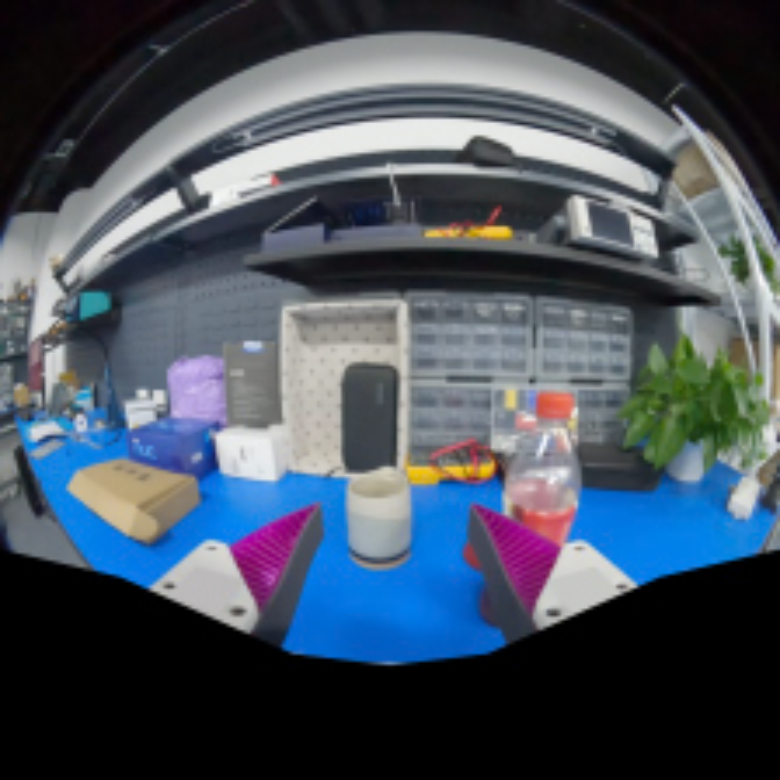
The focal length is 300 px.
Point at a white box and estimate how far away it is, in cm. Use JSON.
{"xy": [248, 450], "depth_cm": 55.8}
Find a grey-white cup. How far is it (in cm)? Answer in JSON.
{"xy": [377, 517], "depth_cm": 31.2}
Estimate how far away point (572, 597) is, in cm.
5.9
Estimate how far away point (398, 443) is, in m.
0.577
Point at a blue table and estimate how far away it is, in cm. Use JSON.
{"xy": [402, 600], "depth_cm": 27.0}
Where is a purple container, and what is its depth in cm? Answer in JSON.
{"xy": [196, 391], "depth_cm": 62.9}
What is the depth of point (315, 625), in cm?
22.4
